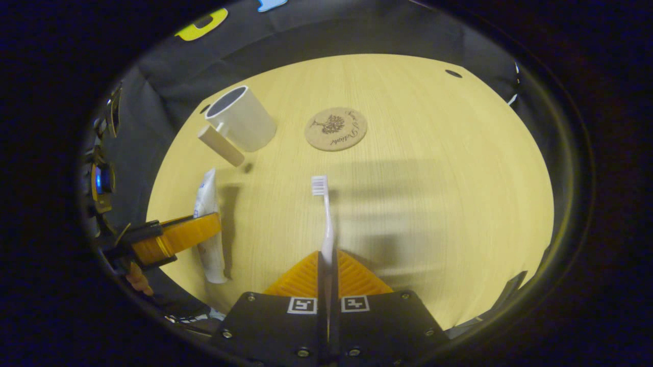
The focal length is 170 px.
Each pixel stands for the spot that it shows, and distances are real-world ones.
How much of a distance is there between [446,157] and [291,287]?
241 mm

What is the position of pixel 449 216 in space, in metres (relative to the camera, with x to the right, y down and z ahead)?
(0.145, 0.038, 0.152)

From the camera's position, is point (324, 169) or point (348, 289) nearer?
point (348, 289)

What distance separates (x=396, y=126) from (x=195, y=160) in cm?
44.0

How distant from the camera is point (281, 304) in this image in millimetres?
63

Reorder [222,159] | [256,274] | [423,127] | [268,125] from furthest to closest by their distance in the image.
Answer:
[222,159] → [268,125] → [423,127] → [256,274]

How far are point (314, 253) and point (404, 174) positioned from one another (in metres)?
0.145

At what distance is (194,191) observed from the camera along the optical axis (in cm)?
26.6

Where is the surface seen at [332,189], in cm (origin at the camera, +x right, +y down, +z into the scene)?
(0.7, 0.1, 19.8)

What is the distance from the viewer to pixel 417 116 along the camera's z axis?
20.9 centimetres

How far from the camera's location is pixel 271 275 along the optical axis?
0.564 ft

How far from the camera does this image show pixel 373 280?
0.309 feet

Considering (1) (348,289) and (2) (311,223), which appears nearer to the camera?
(1) (348,289)

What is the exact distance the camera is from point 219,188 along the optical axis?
0.811 feet

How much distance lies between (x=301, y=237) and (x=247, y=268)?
0.099 metres

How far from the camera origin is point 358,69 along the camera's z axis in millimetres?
294

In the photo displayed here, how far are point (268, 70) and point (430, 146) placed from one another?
646 mm

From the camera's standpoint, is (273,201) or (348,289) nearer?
(348,289)

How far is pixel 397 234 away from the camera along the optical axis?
16.2cm

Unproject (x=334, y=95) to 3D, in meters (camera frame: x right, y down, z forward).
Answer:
(0.016, -0.202, 0.266)

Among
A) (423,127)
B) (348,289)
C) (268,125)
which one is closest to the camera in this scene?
(348,289)

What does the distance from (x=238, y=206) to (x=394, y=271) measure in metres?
0.230

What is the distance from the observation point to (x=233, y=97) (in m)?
0.194
